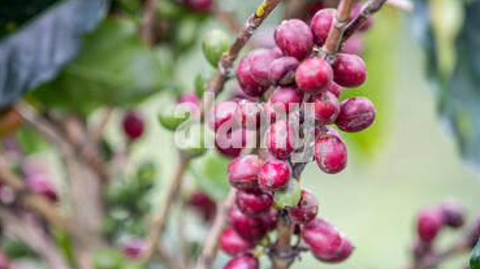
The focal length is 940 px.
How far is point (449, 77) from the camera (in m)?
0.330
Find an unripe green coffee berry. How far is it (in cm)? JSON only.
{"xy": [215, 46], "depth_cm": 36.3}
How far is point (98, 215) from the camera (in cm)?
49.5
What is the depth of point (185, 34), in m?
0.489
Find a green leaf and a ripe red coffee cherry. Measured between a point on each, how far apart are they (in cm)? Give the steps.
Green leaf: at (109, 70), depth ≈ 46.0 cm
Ripe red coffee cherry: at (249, 78), depth ≈ 33.4 cm
Offset in the image plane ≈ 6.9 cm
Depth offset = 46.0 - 33.4 = 12.6 cm
Straight-line distance = √(offset in the image plane² + depth offset²) = √(6.9² + 12.6²) = 14.4 cm
